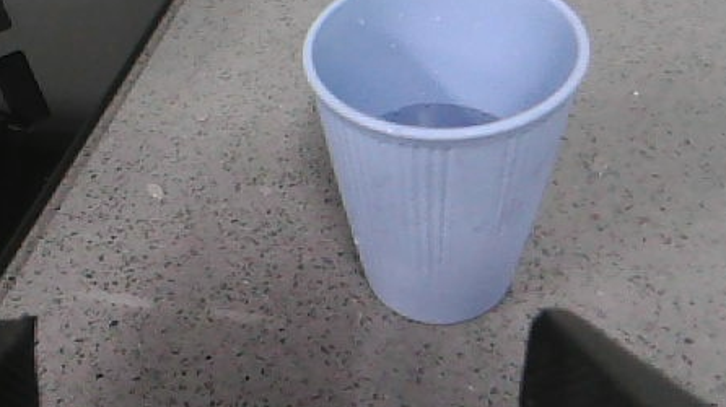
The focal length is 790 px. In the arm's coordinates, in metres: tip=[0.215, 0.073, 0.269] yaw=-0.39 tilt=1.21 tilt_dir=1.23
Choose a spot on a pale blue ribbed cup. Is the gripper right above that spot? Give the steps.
Pale blue ribbed cup: at (448, 142)
Where the gripper would land: below the image
Offset right in the image ≈ 0.038 m
Offset up in the image ≈ 0.091 m
Image right, in the arm's axes = (cos(yaw), sin(yaw)) = (cos(-0.39), sin(-0.39)) = (0.925, -0.380)
Image up, in the arm's axes = (-sin(yaw), cos(yaw)) = (0.380, 0.925)
Move = offset right × image right + offset up × image up = 0.038 × (0.925, -0.380) + 0.091 × (0.380, 0.925) = (0.070, 0.070) m
Goal = tip + move = (0.215, 0.073) + (0.070, 0.070) = (0.285, 0.143) m
Distance to move = √(0.070² + 0.070²) = 0.099 m
Lined up (within 0.02 m)? 0.099 ≥ 0.02, so no
